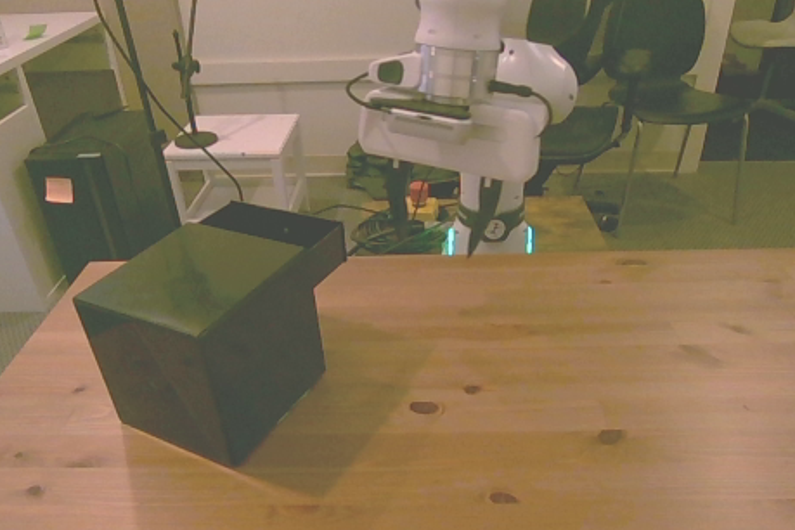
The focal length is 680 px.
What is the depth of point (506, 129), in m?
0.68
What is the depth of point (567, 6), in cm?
68.8
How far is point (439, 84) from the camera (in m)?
0.67
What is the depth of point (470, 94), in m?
0.67
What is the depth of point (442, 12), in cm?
64.0
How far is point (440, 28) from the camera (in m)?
0.65
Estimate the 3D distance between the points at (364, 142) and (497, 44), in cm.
17.9
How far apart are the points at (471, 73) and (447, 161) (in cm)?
9.7
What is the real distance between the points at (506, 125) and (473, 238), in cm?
13.0
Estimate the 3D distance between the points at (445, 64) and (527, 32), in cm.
12.4
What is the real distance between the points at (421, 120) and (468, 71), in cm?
8.1
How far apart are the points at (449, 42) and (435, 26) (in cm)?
2.1
